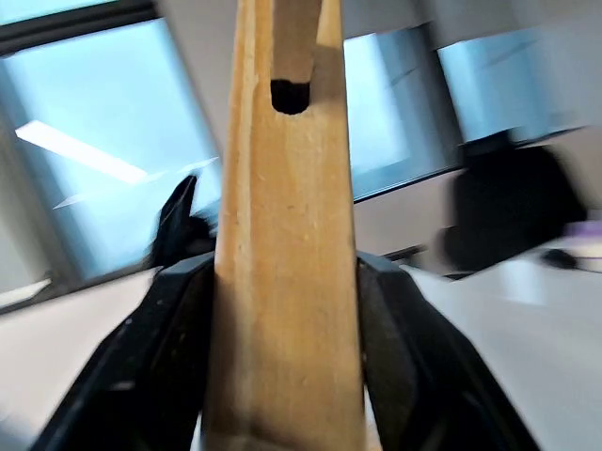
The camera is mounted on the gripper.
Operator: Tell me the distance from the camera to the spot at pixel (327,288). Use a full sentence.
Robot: The estimated depth of the spot at pixel (327,288) from the camera is 3.1 inches.
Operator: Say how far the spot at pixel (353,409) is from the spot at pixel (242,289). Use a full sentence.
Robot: Going straight from the spot at pixel (353,409) to the spot at pixel (242,289) covers 1.7 inches.
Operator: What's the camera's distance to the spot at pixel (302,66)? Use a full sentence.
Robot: In this image, the depth of the spot at pixel (302,66) is roughly 3.4 inches.
